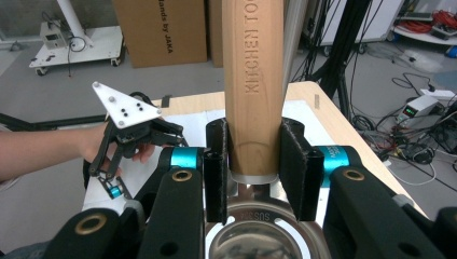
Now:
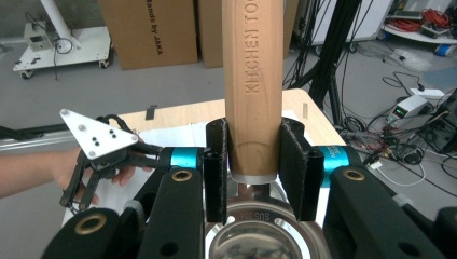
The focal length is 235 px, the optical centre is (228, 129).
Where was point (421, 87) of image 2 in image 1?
[432, 88]
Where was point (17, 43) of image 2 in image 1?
[33, 42]
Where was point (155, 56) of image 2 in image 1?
[166, 55]
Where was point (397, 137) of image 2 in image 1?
[406, 137]
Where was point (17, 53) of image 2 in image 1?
[33, 51]
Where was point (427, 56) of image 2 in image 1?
[438, 57]
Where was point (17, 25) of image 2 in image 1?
[33, 24]
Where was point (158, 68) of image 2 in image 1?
[168, 67]
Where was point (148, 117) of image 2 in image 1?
[163, 104]
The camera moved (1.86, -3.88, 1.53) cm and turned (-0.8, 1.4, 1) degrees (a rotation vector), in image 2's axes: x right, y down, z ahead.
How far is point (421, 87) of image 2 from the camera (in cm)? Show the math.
In image 1: (432, 88)
Lens distortion: small
With the camera's turn undone = (432, 88) rotated by (0.8, -1.4, -1) degrees = (422, 82)
Disparity in y = 82 − 87 = -5 px, too small to triangulate
Estimated depth ≈ 168.8 cm
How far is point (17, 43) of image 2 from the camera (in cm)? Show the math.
In image 1: (33, 42)
Lens distortion: small
With the camera's turn undone = (33, 42) rotated by (0.8, -1.4, -1) degrees = (20, 40)
Disparity in x = 20 − 17 = 3 px, too small to triangulate
Estimated depth ≈ 220.5 cm
